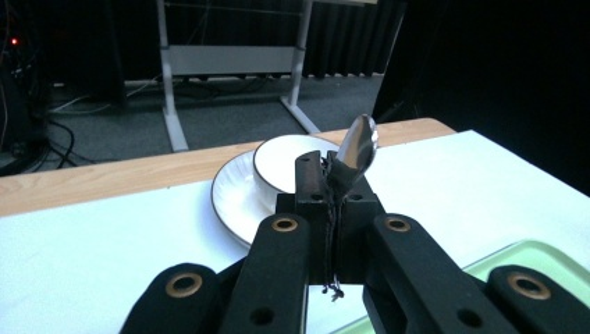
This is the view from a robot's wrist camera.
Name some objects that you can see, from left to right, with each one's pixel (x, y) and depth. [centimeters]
- white metal stand: [176, 60]; 154.2 cm
- white plate: [235, 202]; 34.4 cm
- white bowl: [274, 159]; 34.9 cm
- light green tray: [558, 266]; 35.1 cm

